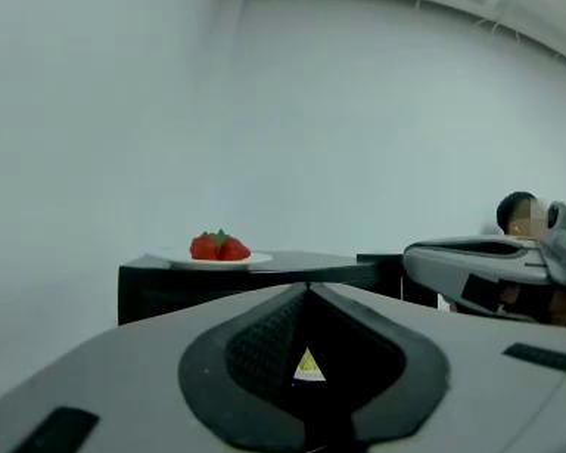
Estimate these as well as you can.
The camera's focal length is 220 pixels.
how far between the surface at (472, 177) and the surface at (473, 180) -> ~1.9 cm.
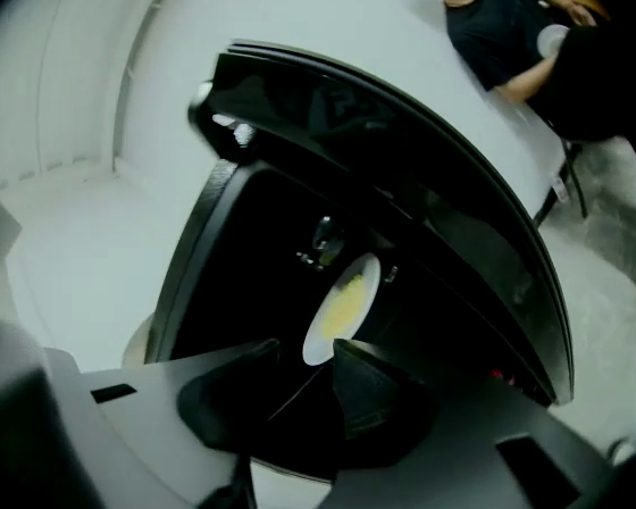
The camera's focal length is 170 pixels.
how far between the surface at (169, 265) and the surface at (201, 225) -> ~5.2 cm.
